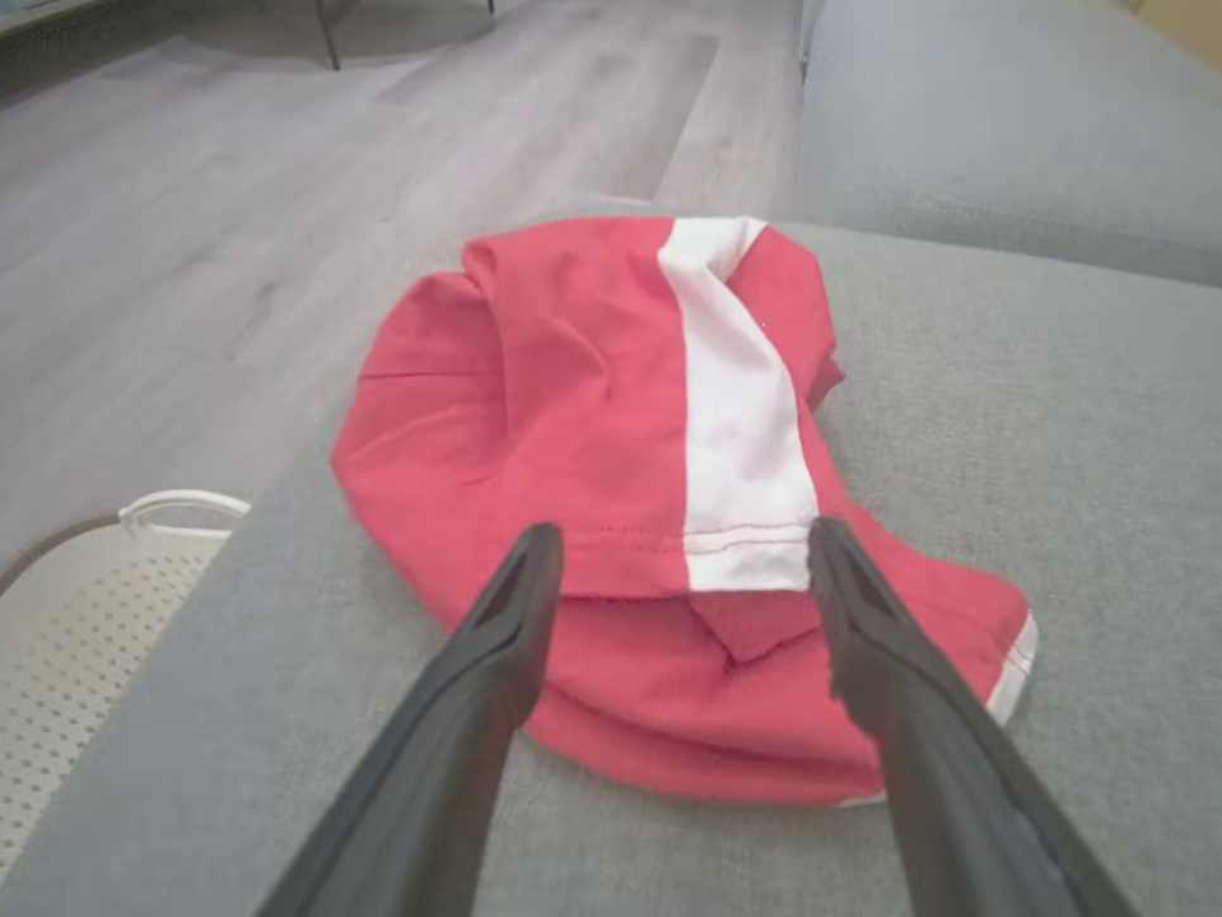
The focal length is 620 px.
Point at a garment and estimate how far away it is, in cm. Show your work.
Pixel: (605, 383)
Opposite edges: (493, 235), (843, 805)
Apparent size = √((843 − 493)² + (805 − 235)²) = 669 px
Physical size ≈ 18.0 cm
Distance from the camera = focal length × physical size ÷ apparent size = 620 × 18.0 ÷ 669 = 16.7 cm
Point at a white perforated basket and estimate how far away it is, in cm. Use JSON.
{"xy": [21, 676], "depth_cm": 42.8}
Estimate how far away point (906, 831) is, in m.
0.07
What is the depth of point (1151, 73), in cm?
69.9
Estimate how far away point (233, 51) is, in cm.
157.7
